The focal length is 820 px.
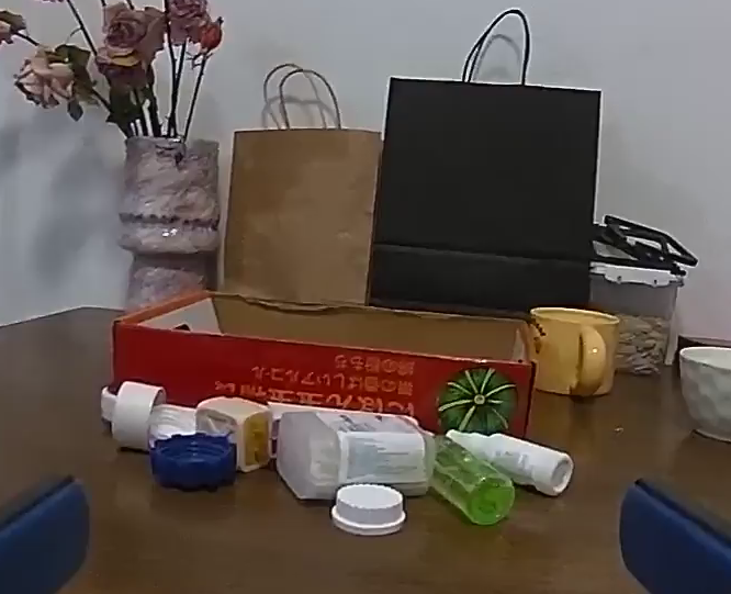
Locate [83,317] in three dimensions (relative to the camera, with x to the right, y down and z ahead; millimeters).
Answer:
(-362, 27, 1013)

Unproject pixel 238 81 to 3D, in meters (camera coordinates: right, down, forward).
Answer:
(-0.174, -0.296, 1.094)

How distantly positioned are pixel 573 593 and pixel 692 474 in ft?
0.758

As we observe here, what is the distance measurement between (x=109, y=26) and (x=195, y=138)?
24.7 cm

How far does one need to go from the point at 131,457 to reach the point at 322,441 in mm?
147

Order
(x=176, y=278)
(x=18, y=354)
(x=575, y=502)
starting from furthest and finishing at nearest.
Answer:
(x=176, y=278) → (x=18, y=354) → (x=575, y=502)

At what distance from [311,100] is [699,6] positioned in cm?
53.4

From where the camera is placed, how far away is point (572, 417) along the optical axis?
28.21 inches

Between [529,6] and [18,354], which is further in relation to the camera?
[529,6]

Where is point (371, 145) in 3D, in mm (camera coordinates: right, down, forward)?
(8, -188, 1006)

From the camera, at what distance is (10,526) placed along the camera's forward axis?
0.325 ft

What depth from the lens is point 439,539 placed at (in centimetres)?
44.2

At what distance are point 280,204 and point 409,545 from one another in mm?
671

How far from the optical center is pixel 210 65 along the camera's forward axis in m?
1.100

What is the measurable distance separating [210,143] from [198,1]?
0.198m

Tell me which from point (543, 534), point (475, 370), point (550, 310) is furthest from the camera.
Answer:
point (550, 310)

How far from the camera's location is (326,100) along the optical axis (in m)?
1.070

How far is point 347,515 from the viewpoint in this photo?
17.62 inches

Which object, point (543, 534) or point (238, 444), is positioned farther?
point (238, 444)

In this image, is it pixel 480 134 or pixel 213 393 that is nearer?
pixel 213 393

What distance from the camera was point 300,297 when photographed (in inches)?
40.27

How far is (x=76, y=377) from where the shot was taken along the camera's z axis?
735 mm

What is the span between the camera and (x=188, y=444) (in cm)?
50.9
